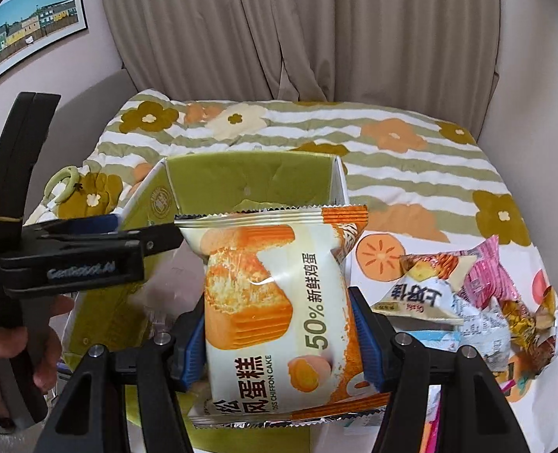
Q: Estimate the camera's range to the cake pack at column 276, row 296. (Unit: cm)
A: 9.2 centimetres
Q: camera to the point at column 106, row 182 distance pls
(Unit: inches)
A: 29.0 inches
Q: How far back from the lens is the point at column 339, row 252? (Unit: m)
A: 0.109 metres
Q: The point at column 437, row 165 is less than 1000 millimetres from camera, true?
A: yes
